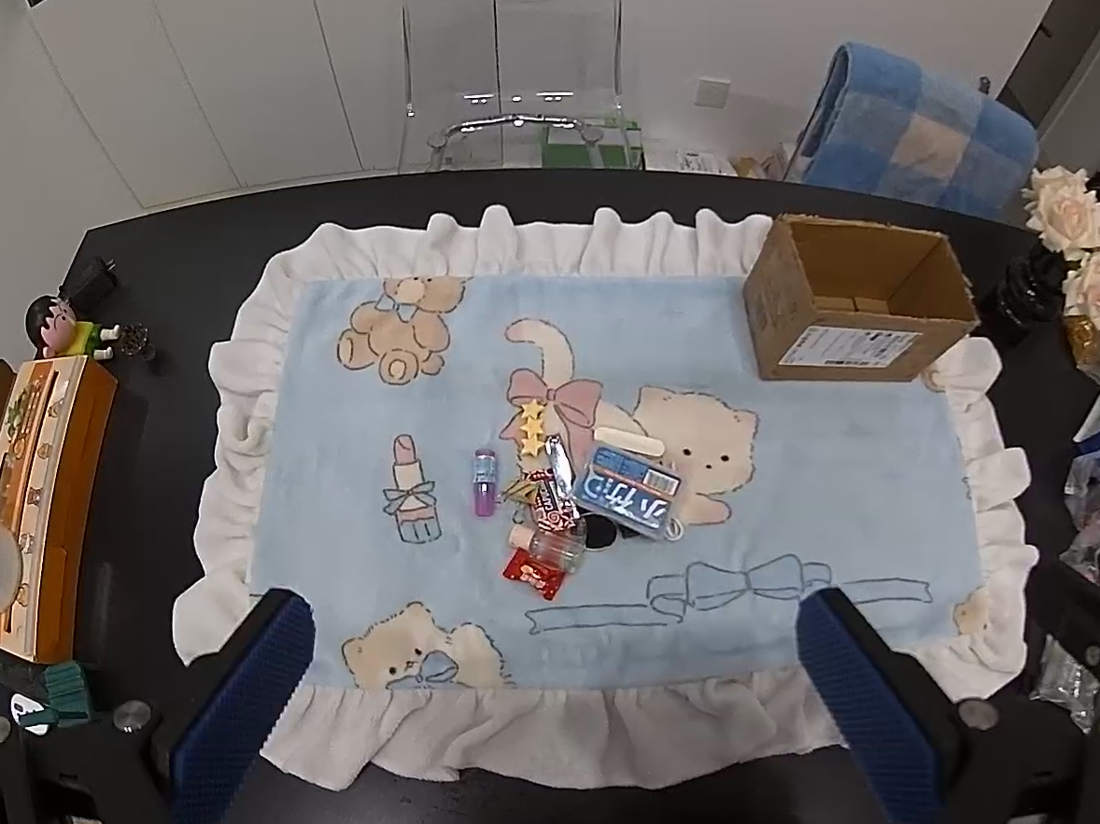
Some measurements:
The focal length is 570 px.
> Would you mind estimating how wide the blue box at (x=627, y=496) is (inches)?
About 1.9 inches.
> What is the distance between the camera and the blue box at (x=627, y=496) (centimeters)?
About 41.3 centimeters.
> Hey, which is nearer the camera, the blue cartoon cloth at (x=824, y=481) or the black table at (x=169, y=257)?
The blue cartoon cloth.
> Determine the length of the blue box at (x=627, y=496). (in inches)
About 2.7 inches.
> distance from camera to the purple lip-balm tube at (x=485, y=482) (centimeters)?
About 44.7 centimeters.
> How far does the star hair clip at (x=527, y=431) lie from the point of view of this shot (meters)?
About 0.466 meters.
